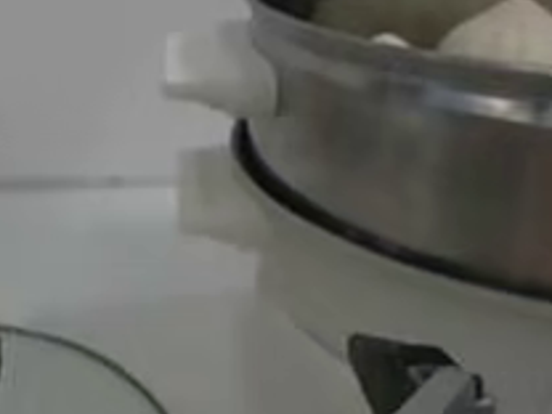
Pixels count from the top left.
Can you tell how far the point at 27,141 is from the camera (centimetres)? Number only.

69.0

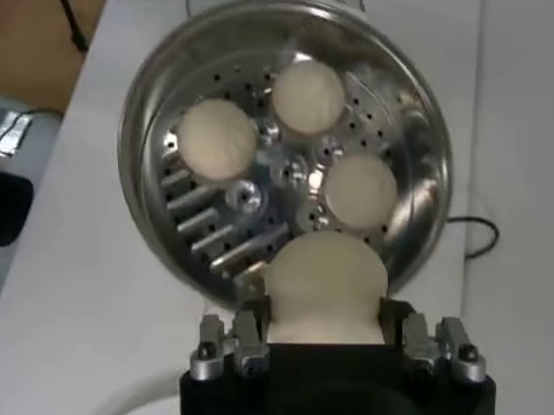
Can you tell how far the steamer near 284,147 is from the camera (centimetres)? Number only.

39.6

